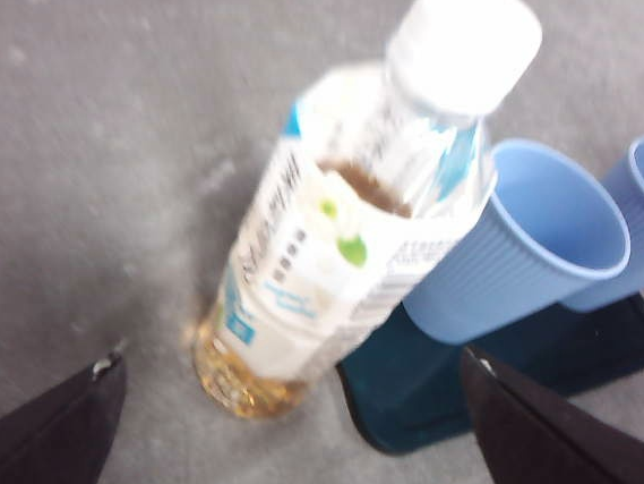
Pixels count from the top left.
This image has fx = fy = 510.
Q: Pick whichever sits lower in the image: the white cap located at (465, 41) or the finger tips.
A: The finger tips are lower in the image.
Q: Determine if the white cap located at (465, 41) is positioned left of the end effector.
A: no
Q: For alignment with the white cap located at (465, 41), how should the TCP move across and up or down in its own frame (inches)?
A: Shift 1.4 inches right and 2.8 inches up.
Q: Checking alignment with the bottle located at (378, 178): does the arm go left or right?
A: I'd say right.
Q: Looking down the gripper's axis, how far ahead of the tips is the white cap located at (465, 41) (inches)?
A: About 0.5 inches.
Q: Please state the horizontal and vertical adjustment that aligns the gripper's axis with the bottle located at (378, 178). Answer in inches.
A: Move the gripper 0.8 inches right and 1.5 inches up.
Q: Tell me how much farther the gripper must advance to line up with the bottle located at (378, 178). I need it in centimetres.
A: 3.0 centimetres ahead.
